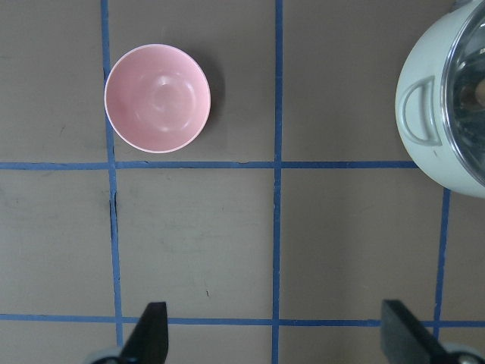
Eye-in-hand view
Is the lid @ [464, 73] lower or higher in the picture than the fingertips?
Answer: higher
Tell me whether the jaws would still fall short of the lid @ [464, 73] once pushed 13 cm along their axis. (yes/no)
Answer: yes
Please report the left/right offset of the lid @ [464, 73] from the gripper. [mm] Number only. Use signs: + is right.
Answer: +256
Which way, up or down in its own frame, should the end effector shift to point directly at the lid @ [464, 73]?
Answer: up
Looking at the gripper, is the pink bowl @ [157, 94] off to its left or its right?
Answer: left
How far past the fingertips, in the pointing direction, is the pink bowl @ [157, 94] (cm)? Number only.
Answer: 34.0
